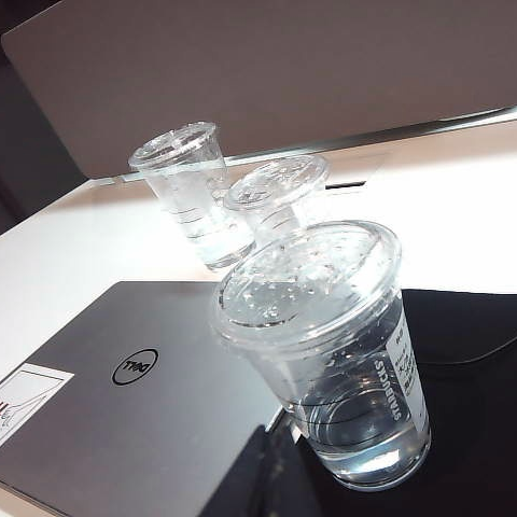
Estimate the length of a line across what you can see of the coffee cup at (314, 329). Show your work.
Real size ≈ 13.8 cm
Edges: (298, 231), (340, 483)
Size in the image = √((340 - 298)² + (483 - 231)²) = 255 px
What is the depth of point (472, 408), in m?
0.28
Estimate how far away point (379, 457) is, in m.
0.24
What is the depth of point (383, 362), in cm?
21.5
